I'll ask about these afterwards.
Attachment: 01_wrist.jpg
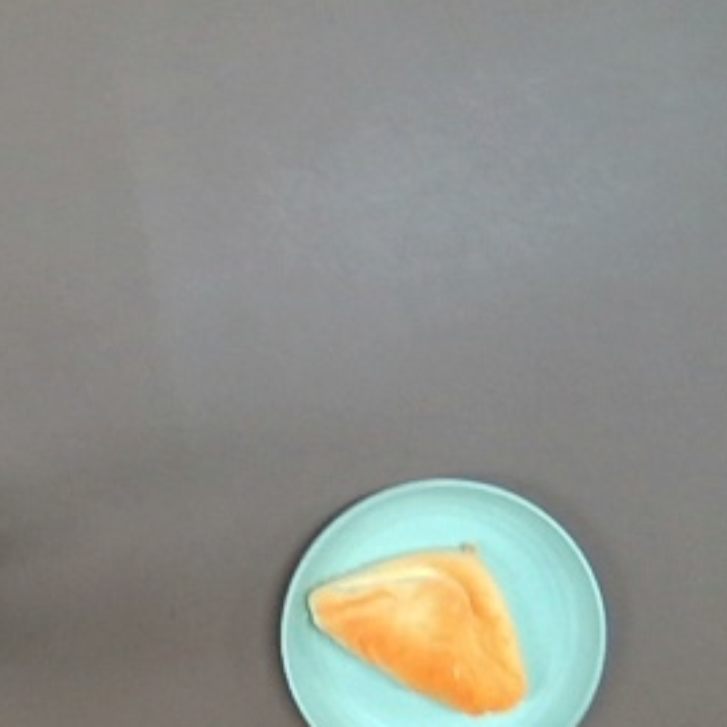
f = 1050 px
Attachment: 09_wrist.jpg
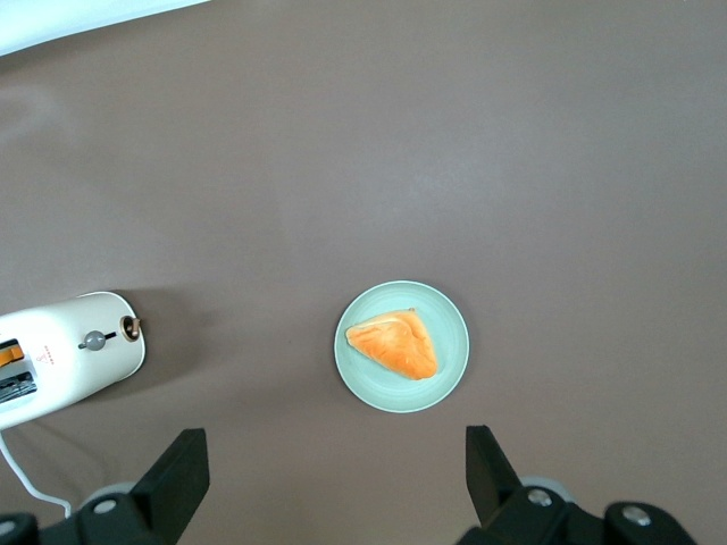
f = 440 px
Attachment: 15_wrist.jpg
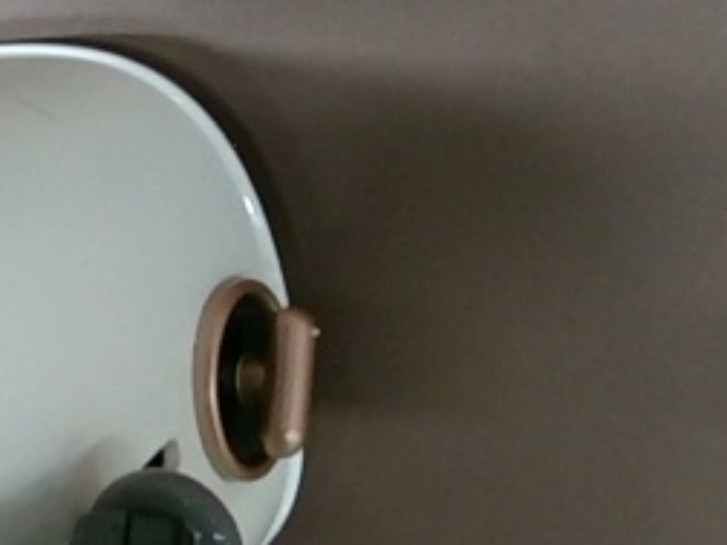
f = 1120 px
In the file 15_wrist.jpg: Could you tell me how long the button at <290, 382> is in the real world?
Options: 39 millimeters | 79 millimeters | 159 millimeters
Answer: 39 millimeters
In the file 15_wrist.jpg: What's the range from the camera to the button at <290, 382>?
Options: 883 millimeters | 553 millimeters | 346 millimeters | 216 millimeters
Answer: 216 millimeters
